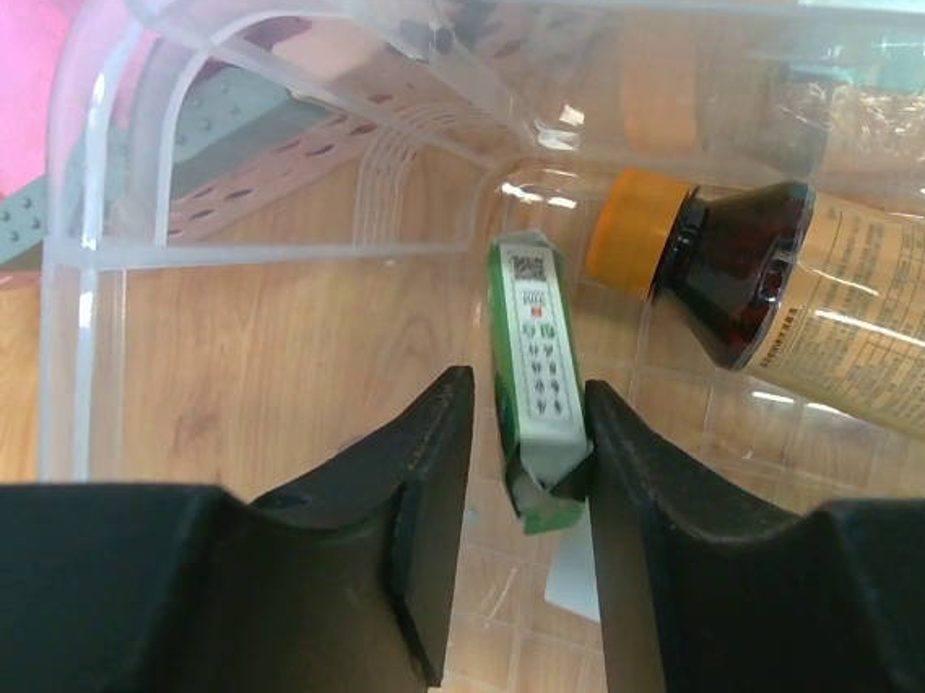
Q1. Tell me the gap between the fingertips and the brown bottle at (x=898, y=322). Use a full sentence.
A1. The straight-line distance between the gripper tips and the brown bottle at (x=898, y=322) is 0.078 m.

